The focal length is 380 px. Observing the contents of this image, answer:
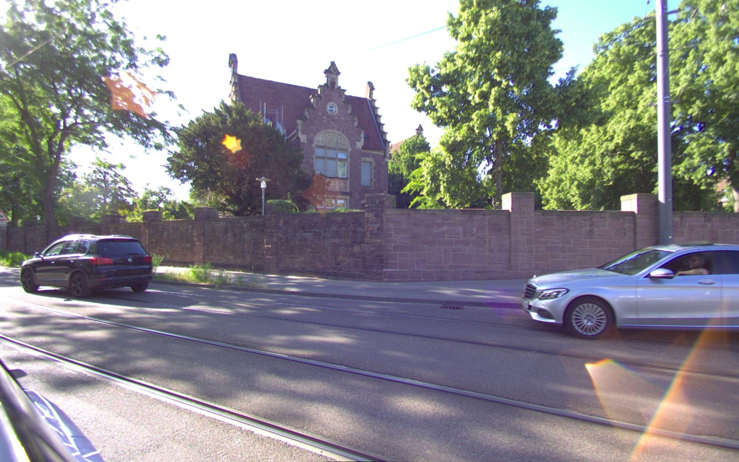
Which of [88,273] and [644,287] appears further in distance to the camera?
[88,273]

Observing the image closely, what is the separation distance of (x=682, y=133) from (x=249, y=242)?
118 ft

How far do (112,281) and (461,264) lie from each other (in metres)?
9.75

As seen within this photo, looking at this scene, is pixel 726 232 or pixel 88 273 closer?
pixel 88 273

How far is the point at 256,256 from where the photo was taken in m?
15.6

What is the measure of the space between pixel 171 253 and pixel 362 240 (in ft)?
37.8

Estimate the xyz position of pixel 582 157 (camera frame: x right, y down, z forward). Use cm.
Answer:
(1808, -583, 3175)

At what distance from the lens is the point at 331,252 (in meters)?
13.4

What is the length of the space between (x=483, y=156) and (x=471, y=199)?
13.0ft

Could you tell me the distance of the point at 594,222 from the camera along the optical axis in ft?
40.5

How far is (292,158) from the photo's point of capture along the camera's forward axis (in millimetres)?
22849

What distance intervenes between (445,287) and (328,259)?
14.6 ft

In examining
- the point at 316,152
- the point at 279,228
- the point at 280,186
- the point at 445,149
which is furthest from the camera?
the point at 316,152

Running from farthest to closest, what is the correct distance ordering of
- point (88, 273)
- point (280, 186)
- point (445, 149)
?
point (280, 186) → point (445, 149) → point (88, 273)

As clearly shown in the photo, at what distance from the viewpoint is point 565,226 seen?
1228cm

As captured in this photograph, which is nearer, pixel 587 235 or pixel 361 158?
pixel 587 235

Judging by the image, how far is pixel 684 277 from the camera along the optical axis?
571 centimetres

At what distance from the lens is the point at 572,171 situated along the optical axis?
126ft

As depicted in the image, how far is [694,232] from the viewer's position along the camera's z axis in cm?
1237

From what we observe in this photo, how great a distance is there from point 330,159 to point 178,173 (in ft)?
53.1

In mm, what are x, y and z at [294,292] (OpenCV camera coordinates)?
(-1930, 1691, 10685)

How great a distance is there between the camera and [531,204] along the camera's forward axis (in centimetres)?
1222

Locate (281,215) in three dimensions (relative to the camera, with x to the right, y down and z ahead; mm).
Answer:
(-3225, -546, 14989)
